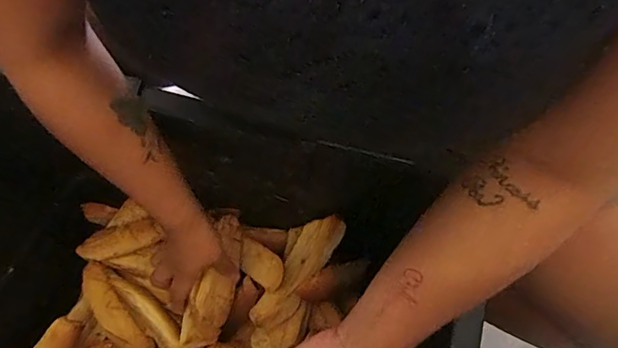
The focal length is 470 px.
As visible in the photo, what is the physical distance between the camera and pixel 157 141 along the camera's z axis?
383 mm

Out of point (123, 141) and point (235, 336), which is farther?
point (235, 336)

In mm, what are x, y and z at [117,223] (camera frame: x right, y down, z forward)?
(-246, 64, 570)

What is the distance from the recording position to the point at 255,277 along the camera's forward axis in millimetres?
514

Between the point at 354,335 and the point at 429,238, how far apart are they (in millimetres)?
93

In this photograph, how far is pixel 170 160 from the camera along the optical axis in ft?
1.315

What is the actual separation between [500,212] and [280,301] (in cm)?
25.9

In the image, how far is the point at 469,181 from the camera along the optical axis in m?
0.331

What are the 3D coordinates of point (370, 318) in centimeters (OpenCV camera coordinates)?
(4.5, 11.0, 35.2)

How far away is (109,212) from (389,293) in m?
0.403

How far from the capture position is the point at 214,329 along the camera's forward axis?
46.9 cm

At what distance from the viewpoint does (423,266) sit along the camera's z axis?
33.5cm

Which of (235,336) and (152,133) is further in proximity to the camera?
(235,336)

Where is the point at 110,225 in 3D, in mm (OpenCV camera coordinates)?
(-253, 66, 567)

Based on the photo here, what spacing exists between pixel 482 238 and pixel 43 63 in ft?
0.987

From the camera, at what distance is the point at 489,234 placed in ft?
1.034

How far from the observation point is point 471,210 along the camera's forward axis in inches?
12.78

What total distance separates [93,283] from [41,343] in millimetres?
95

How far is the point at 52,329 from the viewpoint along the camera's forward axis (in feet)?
1.560

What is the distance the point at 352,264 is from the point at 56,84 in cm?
36.4
